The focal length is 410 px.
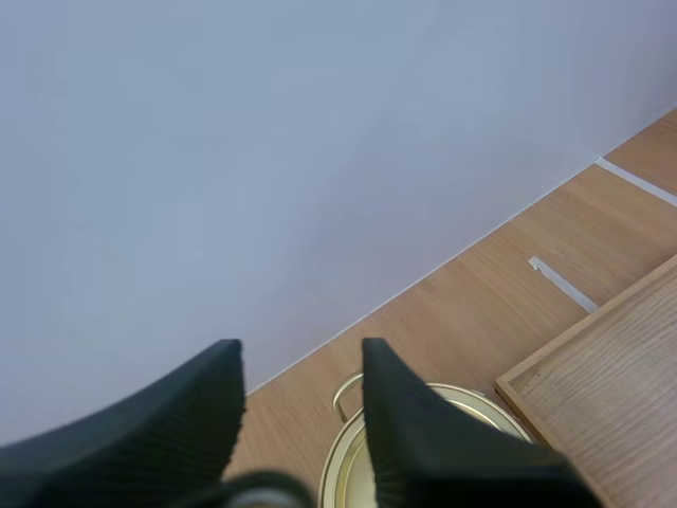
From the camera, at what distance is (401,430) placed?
2.65 inches

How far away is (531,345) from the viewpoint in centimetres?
41.1

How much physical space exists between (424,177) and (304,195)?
0.405ft

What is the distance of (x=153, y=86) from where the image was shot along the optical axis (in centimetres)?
23.1

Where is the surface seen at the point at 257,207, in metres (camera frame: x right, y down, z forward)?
(-0.068, -0.035, 0.318)

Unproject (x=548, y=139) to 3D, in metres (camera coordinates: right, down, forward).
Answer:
(0.219, -0.123, 0.442)

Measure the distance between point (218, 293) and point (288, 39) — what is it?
0.209m

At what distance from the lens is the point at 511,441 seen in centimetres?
6.3

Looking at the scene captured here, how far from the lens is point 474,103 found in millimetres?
358

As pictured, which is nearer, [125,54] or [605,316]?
[125,54]

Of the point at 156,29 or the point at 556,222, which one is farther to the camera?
the point at 556,222

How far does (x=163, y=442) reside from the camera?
7.5cm

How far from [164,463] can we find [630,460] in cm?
38.5

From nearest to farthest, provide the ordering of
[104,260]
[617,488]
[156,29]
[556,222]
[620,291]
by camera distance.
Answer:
[156,29] → [104,260] → [617,488] → [620,291] → [556,222]

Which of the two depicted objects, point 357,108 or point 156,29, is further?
point 357,108

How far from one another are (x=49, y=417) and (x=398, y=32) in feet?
1.369

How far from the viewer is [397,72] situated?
30.2cm

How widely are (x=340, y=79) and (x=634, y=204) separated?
1.272 ft

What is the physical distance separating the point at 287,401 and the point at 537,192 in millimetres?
385

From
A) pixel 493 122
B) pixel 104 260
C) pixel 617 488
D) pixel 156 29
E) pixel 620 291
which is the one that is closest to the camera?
pixel 156 29

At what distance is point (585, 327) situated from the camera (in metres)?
0.382

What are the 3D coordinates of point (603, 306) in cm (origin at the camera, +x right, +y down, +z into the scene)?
(24.5, 5.1, 38.9)

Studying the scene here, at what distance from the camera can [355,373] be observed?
44.8 cm
